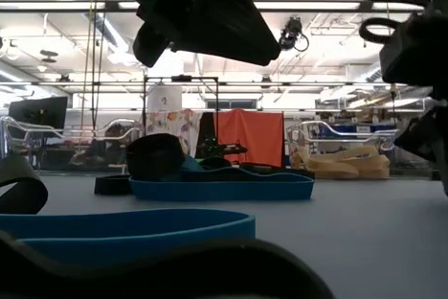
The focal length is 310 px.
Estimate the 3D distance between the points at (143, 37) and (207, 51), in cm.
6.1
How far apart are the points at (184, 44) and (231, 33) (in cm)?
4.3
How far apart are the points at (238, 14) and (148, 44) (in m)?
0.088
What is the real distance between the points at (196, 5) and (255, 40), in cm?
6.0
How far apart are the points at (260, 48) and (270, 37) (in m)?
0.012
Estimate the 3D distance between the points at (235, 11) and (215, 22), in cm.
2.2
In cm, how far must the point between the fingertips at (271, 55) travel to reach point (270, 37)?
1.7
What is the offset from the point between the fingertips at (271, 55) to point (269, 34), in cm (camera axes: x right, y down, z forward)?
-0.4, -1.3, -1.4
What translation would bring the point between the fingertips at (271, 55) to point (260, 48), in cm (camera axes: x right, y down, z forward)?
-1.2, -0.1, -1.7
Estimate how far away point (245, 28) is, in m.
0.220
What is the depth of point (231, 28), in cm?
21.2
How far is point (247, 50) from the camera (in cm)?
24.7
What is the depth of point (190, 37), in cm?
23.8
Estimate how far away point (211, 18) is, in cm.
20.4
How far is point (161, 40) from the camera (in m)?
0.303
